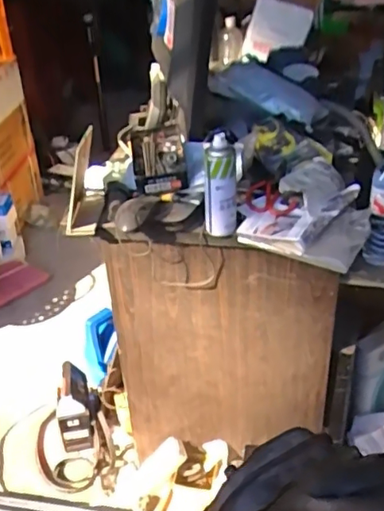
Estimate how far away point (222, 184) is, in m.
0.892
